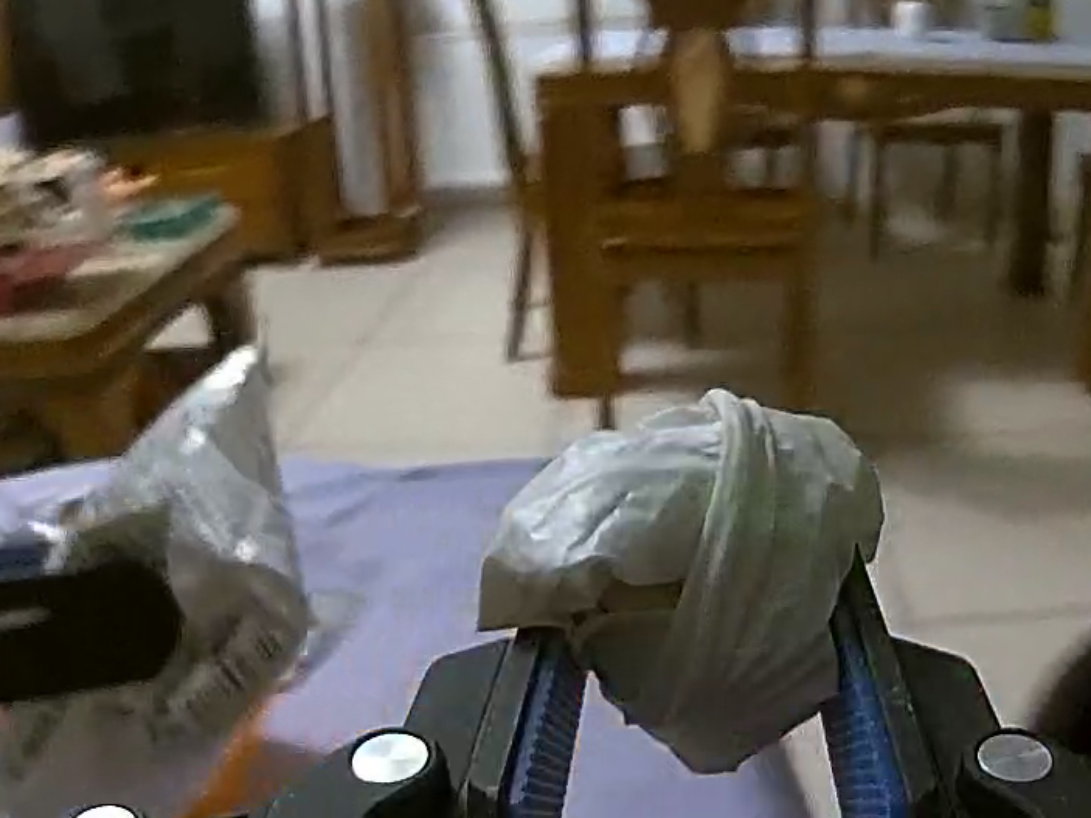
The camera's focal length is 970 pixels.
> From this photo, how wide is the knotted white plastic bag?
1.7 in
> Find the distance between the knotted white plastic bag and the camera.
4.5 in
